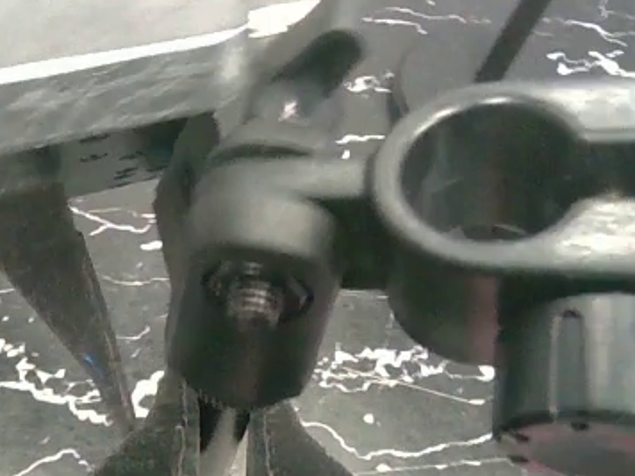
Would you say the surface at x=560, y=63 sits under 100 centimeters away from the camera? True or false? True.
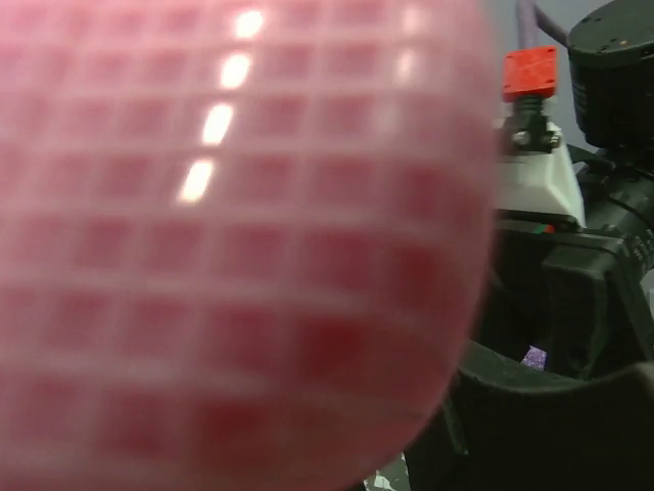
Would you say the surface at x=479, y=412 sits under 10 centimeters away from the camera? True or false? True.
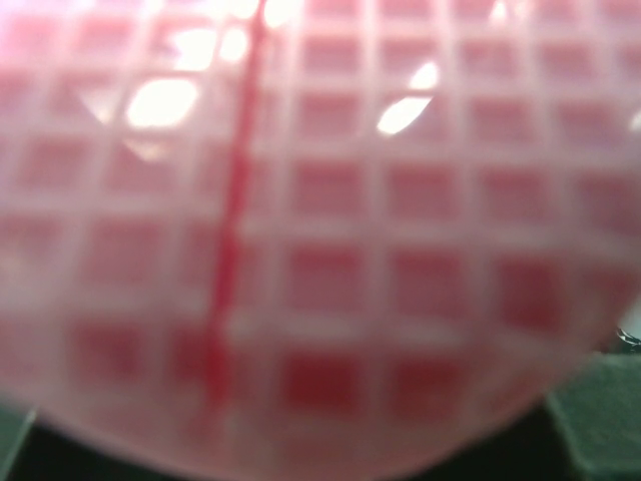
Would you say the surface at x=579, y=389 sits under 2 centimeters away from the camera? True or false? False.
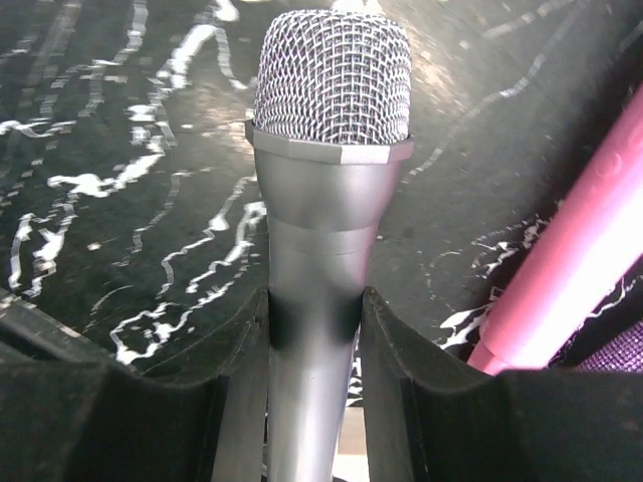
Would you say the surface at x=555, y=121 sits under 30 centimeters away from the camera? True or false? True.
